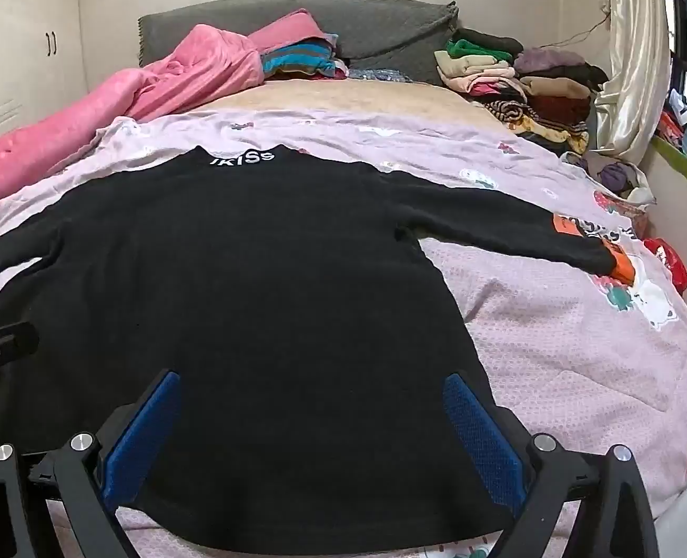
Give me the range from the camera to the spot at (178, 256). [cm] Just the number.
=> 25.9
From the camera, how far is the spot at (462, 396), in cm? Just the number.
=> 9.7
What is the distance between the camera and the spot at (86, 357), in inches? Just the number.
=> 6.5
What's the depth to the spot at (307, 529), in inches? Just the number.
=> 4.6
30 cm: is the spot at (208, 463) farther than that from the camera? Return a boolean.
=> false
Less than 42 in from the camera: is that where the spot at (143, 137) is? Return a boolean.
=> true
